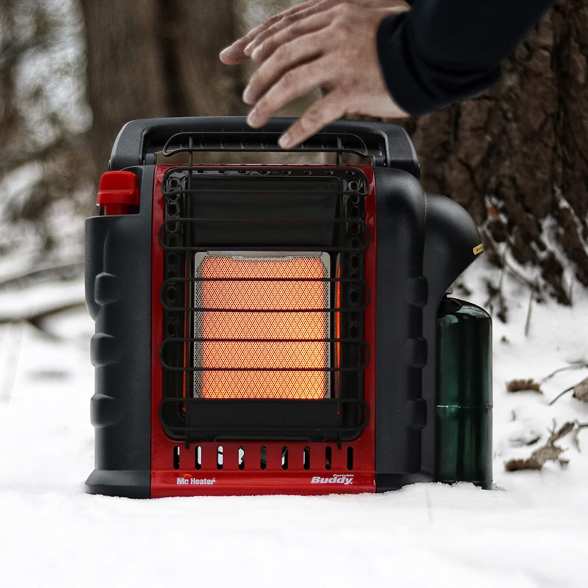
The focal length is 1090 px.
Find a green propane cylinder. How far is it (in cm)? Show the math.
Pixel: (463, 394)
Endpoints: (463, 301), (465, 481)
Size in pixels = sqrt((465 - 463)**2 + (481 - 301)**2) = 180 px
Actual size ~ 18.2 cm
Depth = focal length * actual size / size in pixels = 1090 * 18.2 / 180 = 110.2 cm
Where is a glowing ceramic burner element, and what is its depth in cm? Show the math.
Pixel: (262, 325)
Endpoints: (260, 251), (263, 397)
Size in pixels = sqrt((263 - 260)**2 + (397 - 251)**2) = 146 px
Actual size ~ 14.6 cm
Depth = focal length * actual size / size in pixels = 1090 * 14.6 / 146 = 109.0 cm
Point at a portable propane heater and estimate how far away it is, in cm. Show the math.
Pixel: (280, 317)
Endpoints: (89, 237), (489, 405)
Size in pixels = sqrt((489 - 89)**2 + (405 - 237)**2) = 434 px
Actual size ~ 43.1 cm
Depth = focal length * actual size / size in pixels = 1090 * 43.1 / 434 = 108.2 cm
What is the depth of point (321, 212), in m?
1.08
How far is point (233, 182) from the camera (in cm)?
108.6
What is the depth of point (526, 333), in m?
1.54
